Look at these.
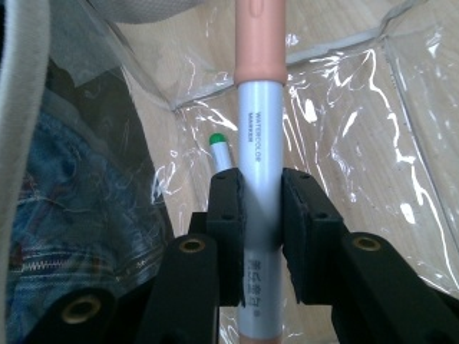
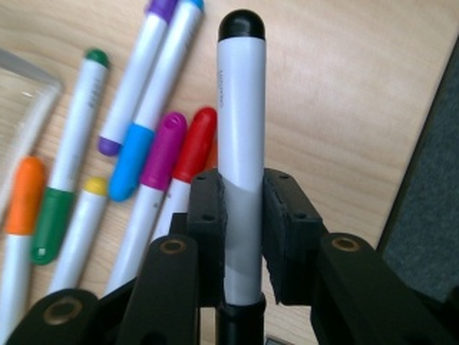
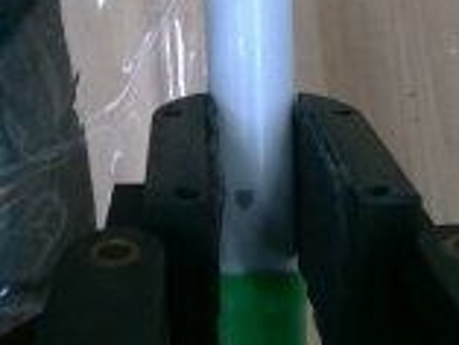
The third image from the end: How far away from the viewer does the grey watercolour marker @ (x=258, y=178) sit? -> Looks like 10.6 centimetres.
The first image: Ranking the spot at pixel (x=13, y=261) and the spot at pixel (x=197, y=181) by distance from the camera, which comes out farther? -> The spot at pixel (x=197, y=181) is more distant.
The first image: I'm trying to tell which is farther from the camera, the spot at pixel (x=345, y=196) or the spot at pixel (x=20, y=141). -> The spot at pixel (x=345, y=196), it's more distant.
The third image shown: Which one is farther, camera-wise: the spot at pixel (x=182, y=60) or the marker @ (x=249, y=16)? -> That's the spot at pixel (x=182, y=60).
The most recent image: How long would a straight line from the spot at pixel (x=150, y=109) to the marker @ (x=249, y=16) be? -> It's about 10.4 centimetres.
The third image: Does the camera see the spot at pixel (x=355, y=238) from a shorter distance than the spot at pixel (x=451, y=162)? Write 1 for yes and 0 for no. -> 1
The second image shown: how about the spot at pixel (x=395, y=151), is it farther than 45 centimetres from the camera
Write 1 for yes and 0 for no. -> 0
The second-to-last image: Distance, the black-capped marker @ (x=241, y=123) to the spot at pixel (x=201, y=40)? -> About 13.1 centimetres, straight-line.
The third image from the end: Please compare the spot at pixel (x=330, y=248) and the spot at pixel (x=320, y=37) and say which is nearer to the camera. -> The spot at pixel (x=330, y=248) is nearer the lens.
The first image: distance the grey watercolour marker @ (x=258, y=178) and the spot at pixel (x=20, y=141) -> It comes to 6.9 centimetres.
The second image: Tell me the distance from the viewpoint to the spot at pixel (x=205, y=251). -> It's 7.5 centimetres away.
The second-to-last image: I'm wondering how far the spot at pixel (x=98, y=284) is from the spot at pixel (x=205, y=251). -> Around 15.0 centimetres.
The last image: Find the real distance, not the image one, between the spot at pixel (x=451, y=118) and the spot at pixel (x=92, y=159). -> About 11.8 centimetres, straight-line.
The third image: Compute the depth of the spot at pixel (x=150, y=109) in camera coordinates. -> That's 20.9 centimetres.
